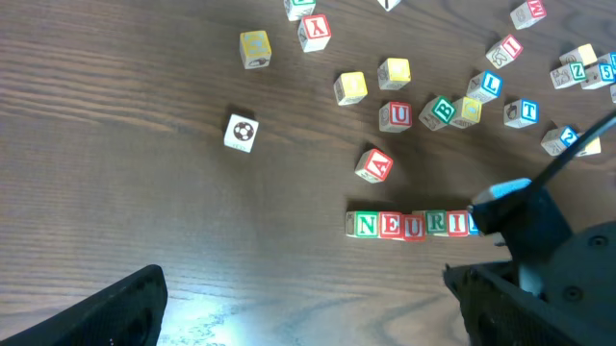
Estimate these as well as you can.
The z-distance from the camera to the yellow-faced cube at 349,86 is 37.8 cm.
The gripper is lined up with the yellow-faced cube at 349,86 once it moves 4.8 cm to the right and 0.1 cm up.
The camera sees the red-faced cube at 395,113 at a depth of 38.8 cm.
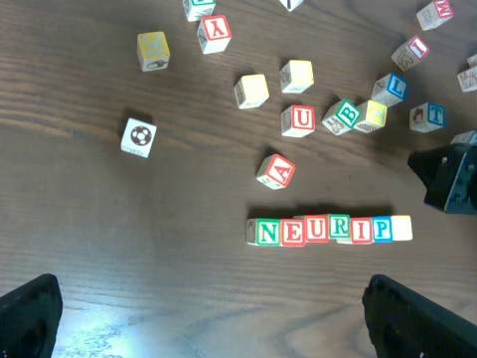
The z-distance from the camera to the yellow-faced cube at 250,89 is 37.8 cm.
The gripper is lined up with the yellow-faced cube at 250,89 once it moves 4.8 cm to the right and 0.1 cm up.
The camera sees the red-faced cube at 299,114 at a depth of 38.9 cm.
